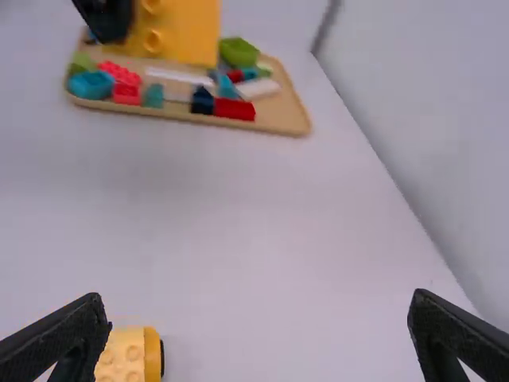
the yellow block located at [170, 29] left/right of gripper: left
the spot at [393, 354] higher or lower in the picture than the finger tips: lower
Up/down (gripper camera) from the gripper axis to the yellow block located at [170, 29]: up
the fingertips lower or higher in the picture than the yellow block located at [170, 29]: lower
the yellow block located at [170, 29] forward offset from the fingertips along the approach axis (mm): 88
